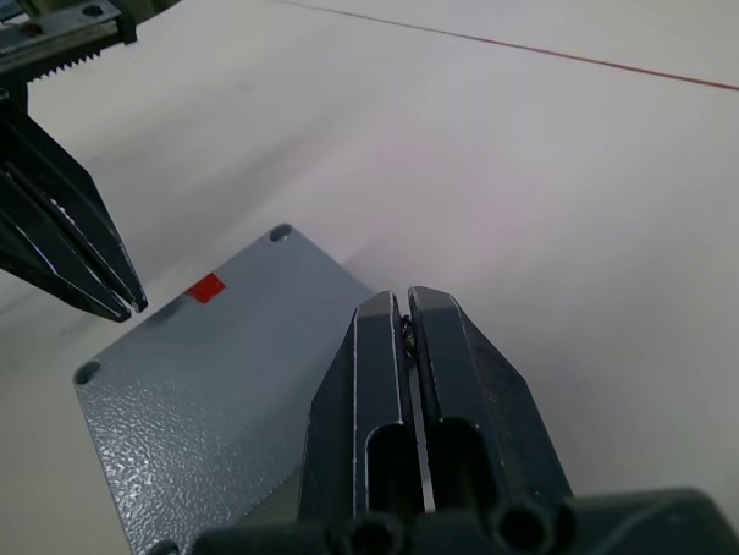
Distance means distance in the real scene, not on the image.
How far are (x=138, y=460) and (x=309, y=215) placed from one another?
0.15 meters

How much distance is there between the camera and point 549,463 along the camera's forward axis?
0.06 m

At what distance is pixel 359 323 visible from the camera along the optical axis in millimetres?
94

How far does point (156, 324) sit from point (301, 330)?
0.04m

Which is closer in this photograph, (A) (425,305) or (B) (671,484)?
(A) (425,305)

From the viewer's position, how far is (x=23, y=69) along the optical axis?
13.3 centimetres

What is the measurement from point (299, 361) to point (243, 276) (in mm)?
36

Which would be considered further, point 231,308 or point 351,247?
point 351,247

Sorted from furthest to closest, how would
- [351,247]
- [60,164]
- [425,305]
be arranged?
1. [351,247]
2. [60,164]
3. [425,305]

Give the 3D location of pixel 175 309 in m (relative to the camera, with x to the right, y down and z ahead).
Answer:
(-0.055, 0.009, 0.135)

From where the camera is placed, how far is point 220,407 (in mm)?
112

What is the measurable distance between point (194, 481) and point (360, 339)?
0.168 ft

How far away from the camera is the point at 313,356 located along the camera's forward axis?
11.8 cm

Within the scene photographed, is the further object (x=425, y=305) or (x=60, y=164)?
(x=60, y=164)

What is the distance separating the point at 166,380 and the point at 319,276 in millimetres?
48

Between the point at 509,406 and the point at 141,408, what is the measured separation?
9.2cm

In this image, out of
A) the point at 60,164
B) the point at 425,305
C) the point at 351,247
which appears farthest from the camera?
the point at 351,247

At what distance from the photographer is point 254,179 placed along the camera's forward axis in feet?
0.89

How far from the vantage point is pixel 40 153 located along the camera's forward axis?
129 millimetres

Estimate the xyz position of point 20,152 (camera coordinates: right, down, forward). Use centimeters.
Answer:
(-9.5, -3.4, 12.7)

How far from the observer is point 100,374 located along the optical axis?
0.410 feet

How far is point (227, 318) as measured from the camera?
130 millimetres

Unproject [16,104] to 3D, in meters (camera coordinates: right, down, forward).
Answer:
(-0.101, -0.049, 0.133)
